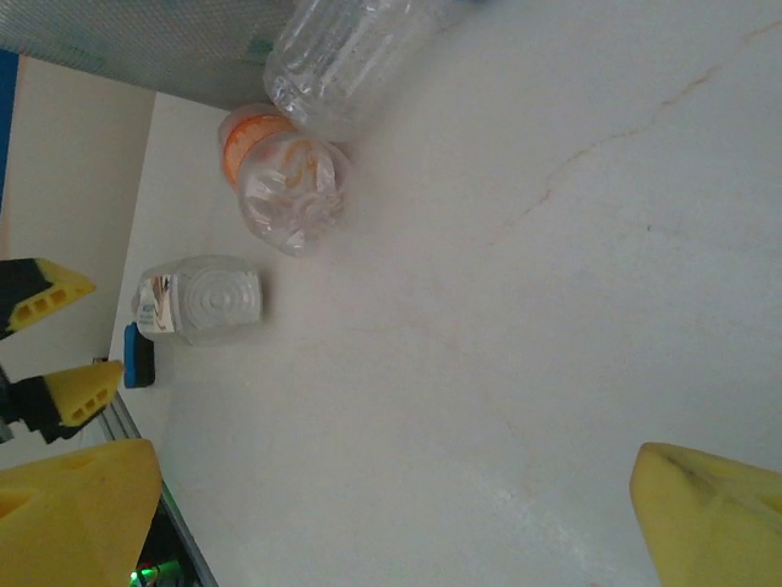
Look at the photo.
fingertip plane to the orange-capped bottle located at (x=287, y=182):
18.4 centimeters
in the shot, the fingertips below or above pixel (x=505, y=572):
above
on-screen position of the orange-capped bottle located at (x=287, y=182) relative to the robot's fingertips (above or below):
above
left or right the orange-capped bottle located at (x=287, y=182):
left
